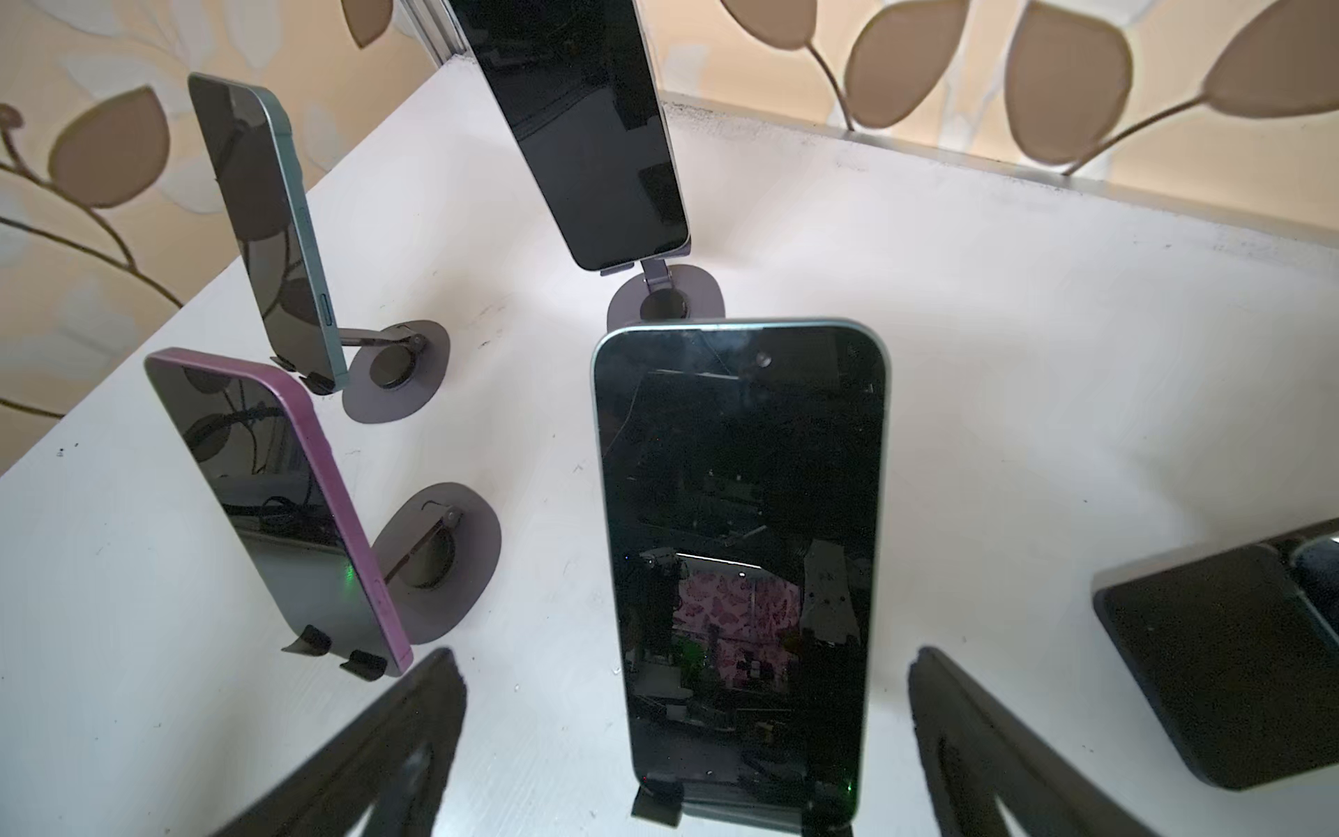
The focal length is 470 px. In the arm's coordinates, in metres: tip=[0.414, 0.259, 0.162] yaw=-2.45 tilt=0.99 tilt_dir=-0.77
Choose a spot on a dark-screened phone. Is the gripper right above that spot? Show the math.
Dark-screened phone: at (740, 550)
Spot straight below the gripper: (709, 678)
Offset right in the picture ≈ 0.012 m
Offset up in the picture ≈ 0.027 m
Picture right, in the arm's axes = (cos(yaw), sin(yaw)) = (cos(-2.45), sin(-2.45)) = (-0.770, -0.638)
Picture up, in the arm's axes = (-sin(yaw), cos(yaw)) = (0.638, -0.770)
Move = offset right × picture right + offset up × picture up = 0.012 × (-0.770, -0.638) + 0.027 × (0.638, -0.770) = (0.008, -0.028) m
New position = tip + move = (0.414, 0.259) + (0.008, -0.028) = (0.422, 0.231) m
Distance to move = √(0.008² + (-0.028)²) = 0.029 m
Lined up (within 0.02 m)? 0.029 ≥ 0.02, so no
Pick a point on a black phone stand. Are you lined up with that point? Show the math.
Black phone stand: at (657, 805)
Spot straight below the gripper: (709, 678)
Offset right in the picture ≈ -0.022 m
Offset up in the picture ≈ -0.034 m
Picture right, in the arm's axes = (cos(yaw), sin(yaw)) = (cos(-2.45), sin(-2.45)) = (-0.770, -0.638)
Picture up, in the arm's axes = (-sin(yaw), cos(yaw)) = (0.638, -0.770)
Move = offset right × picture right + offset up × picture up = -0.022 × (-0.770, -0.638) + (-0.034) × (0.638, -0.770) = (-0.005, 0.040) m
New position = tip + move = (0.414, 0.259) + (-0.005, 0.040) = (0.409, 0.299) m
Distance to move = √((-0.005)² + 0.040²) = 0.040 m
Lined up (within 0.02 m)? 0.040 ≥ 0.02, so no
